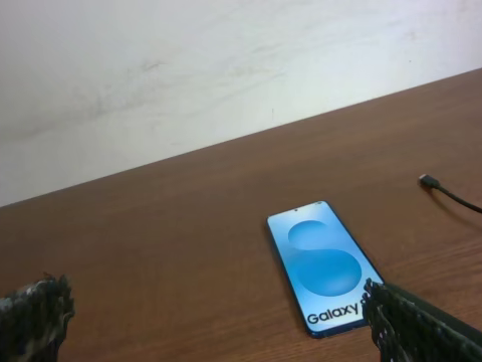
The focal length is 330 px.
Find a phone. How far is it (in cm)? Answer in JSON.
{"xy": [329, 267], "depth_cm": 29.9}
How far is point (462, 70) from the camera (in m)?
0.609
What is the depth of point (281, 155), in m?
0.523
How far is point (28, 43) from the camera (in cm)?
50.9
